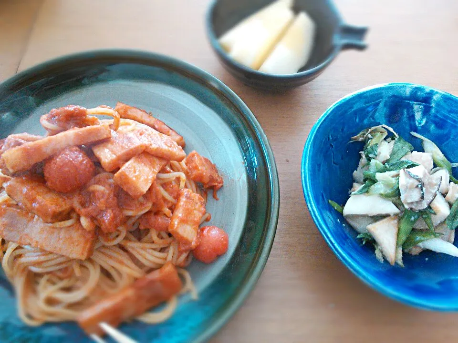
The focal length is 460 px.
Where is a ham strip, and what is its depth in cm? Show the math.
Location: (148, 121)
Endpoints: (116, 104), (184, 140)
Span in pixels = sqrt((184 - 116)^2 + (140 - 104)^2) = 77 px
Physical span: about 6.1 cm
Distance from the camera = focal length * physical span / span in pixels = 460 * 6.1 / 77 = 36.4 cm
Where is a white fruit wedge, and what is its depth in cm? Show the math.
Location: (261, 37)
Endpoints: (238, 61), (288, 8)
Span in pixels = sqrt((288 - 238)^2 + (61 - 8)^2) = 73 px
Physical span: about 6.5 cm
Distance from the camera = focal length * physical span / span in pixels = 460 * 6.5 / 73 = 41.0 cm
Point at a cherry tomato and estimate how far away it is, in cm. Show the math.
Location: (211, 244)
Endpoints: (200, 261), (221, 228)
Span in pixels = sqrt((221 - 200)^2 + (261 - 228)^2) = 39 px
Physical span: about 2.7 cm
Distance from the camera = focal length * physical span / span in pixels = 460 * 2.7 / 39 = 31.8 cm
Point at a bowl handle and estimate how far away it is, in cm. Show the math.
Location: (352, 37)
Endpoints: (338, 34), (366, 43)
Span in pixels = sqrt((366 - 338)^2 + (43 - 34)^2) = 29 px
Physical span: about 2.5 cm
Distance from the camera = focal length * physical span / span in pixels = 460 * 2.5 / 29 = 39.7 cm
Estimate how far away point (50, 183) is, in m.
0.304
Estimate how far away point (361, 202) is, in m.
0.342
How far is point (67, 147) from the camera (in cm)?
30.3
